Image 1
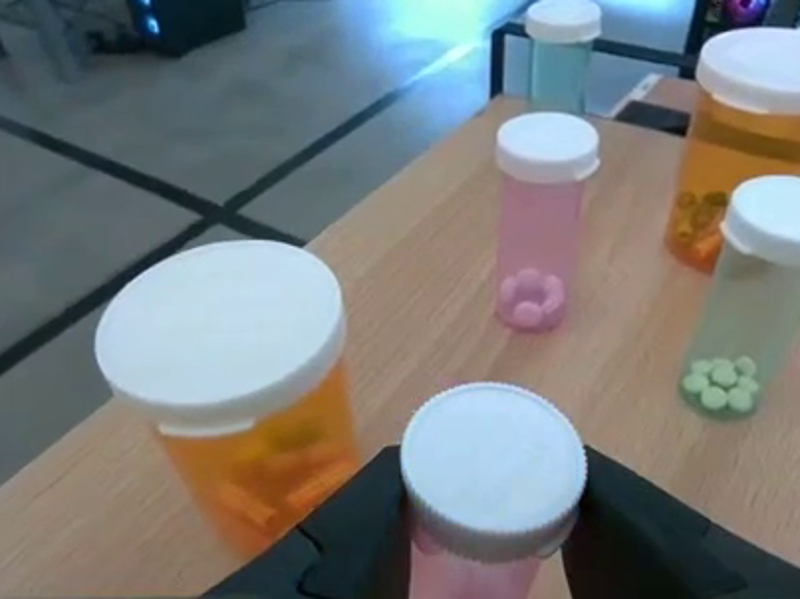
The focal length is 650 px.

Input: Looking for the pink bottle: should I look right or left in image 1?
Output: Right
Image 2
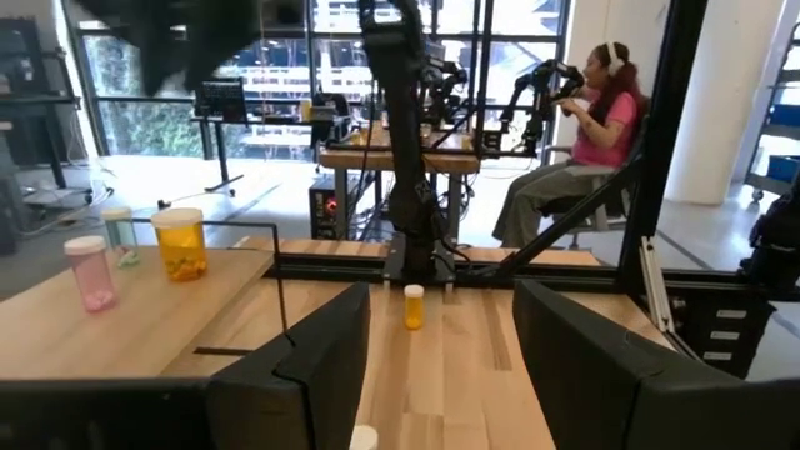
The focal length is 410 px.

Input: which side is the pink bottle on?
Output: Left
